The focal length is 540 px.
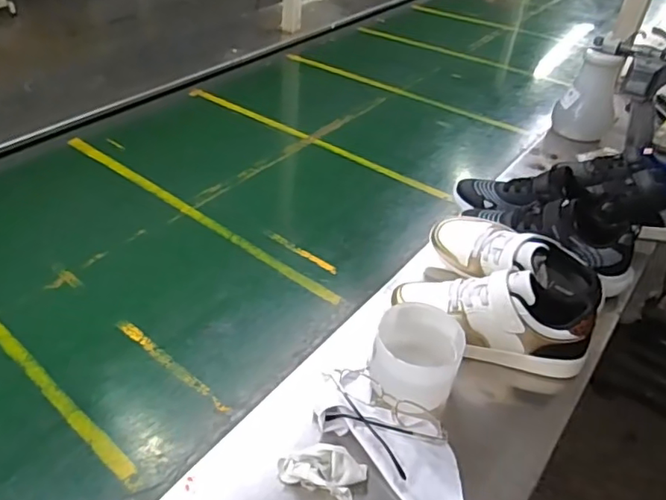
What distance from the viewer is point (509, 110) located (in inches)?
51.09

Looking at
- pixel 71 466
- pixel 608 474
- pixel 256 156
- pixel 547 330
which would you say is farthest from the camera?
pixel 608 474

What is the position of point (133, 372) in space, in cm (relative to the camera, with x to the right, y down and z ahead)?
(-24.3, 15.0, 64.7)

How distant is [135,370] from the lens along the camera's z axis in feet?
2.132

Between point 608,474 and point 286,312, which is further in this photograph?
point 608,474

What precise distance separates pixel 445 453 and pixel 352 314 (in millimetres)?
219

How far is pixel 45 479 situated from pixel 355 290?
44.9 centimetres

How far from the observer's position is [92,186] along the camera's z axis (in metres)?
0.920

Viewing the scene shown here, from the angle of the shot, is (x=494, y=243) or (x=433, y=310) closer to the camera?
(x=433, y=310)

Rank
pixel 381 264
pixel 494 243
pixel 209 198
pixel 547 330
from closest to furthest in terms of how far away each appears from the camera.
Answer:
pixel 547 330, pixel 494 243, pixel 381 264, pixel 209 198

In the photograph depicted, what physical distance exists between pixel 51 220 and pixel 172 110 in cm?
45.0

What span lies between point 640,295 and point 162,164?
103.8 centimetres

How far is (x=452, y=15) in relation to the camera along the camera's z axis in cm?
186.2

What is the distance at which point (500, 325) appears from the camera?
63.9 cm

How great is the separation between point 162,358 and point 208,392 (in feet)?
0.263

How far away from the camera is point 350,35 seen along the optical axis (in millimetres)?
1653

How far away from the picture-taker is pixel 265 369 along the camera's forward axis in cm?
67.5

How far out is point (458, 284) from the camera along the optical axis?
2.208 feet

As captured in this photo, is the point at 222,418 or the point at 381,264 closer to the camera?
the point at 222,418

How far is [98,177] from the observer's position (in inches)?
37.12

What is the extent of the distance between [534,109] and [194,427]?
1073 millimetres

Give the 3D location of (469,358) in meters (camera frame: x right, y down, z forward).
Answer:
(0.164, 0.131, 0.679)

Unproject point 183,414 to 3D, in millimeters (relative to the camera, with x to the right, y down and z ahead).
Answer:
(-170, 187, 607)
